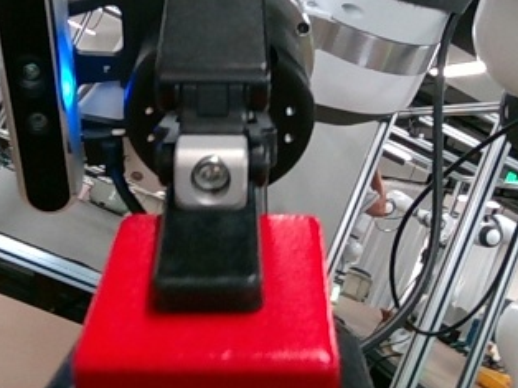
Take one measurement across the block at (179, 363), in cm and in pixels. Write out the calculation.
Real size ~ 5.0 cm
Opposite edges: (73, 363), (339, 363)
Size in the image = 339 - 73 = 266 px
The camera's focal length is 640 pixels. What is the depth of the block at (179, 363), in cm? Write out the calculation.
Distance from the camera = focal length * real size / size in the image = 640 * 5.0 / 266 = 12.0 cm
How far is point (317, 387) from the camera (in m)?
0.122
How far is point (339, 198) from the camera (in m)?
2.111
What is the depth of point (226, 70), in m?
0.148
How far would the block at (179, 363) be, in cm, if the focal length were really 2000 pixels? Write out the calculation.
Distance from the camera = focal length * real size / size in the image = 2000 * 5.0 / 266 = 37.6 cm
